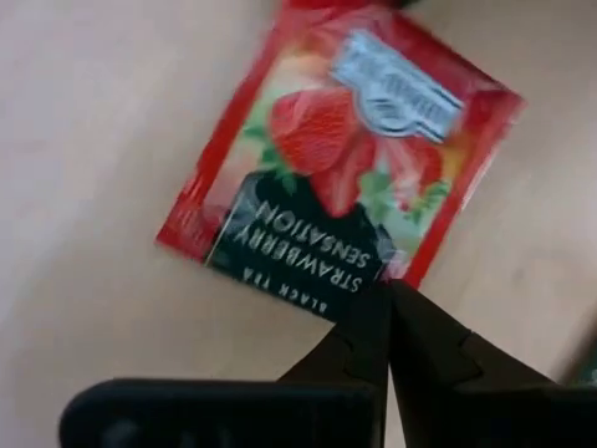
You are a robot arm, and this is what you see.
7 cm: is pixel (423, 220) farther than that from the camera? True or false?
=> true
How far does the camera sit from pixel (35, 422)? (in cm) Reply in plain English.
=> 8 cm.
From pixel (448, 182), how far is pixel (486, 76)? (in cm) Reply in plain English.
=> Looks like 3 cm.
What's the distance between pixel (35, 422) and pixel (423, 220)? (in cm) Reply in plain English.
=> 9 cm
